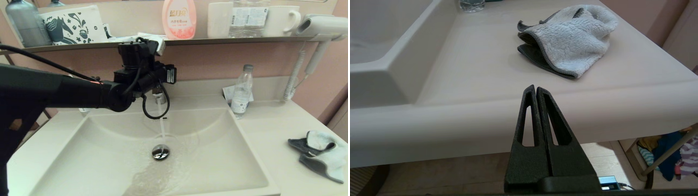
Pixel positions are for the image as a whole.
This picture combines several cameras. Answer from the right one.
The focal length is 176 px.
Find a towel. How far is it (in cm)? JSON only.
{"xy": [570, 43], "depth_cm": 24.1}
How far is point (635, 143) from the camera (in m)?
0.957
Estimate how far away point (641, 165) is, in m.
0.895
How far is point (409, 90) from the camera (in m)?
0.216
